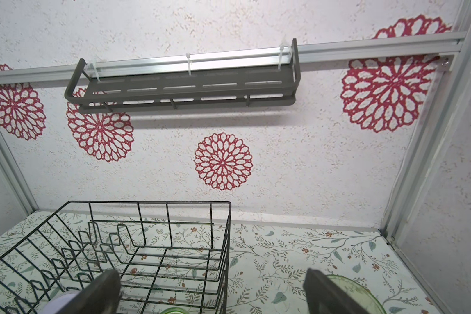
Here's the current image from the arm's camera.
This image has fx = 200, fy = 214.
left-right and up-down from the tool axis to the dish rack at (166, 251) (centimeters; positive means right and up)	-11.5, -30.4
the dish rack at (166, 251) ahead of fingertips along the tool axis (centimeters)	29.1
